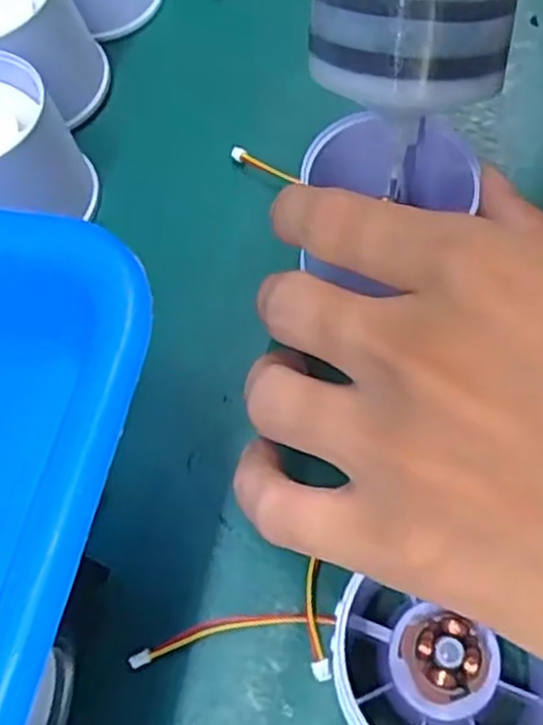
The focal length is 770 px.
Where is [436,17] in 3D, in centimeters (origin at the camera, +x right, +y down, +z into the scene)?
(3.8, -8.0, 17.1)

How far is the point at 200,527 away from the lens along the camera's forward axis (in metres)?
0.237

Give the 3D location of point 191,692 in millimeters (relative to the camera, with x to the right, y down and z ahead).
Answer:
(-21, 87, 217)

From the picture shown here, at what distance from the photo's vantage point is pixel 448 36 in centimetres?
17.4

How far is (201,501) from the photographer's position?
0.795ft

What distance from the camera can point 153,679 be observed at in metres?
0.218

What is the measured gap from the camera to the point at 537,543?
0.145 m

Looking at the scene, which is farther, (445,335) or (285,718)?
(285,718)

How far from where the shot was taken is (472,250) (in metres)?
0.154

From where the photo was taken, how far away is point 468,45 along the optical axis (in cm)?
17.6

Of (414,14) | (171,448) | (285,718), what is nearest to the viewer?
(414,14)

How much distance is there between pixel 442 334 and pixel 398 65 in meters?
0.071

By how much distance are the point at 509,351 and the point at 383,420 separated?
1.15 inches

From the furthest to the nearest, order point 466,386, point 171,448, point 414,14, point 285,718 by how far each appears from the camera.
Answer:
point 171,448 > point 285,718 > point 414,14 > point 466,386

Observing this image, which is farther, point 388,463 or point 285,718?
point 285,718

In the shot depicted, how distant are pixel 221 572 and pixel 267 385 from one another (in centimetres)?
7.2

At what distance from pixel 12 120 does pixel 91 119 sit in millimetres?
47

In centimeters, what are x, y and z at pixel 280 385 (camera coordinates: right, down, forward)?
(0.2, 0.5, 18.3)

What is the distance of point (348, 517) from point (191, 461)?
3.68 inches

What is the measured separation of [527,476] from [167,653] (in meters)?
0.120

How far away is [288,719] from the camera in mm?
213

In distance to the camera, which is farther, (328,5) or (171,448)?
(171,448)

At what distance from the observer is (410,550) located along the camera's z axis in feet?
0.516
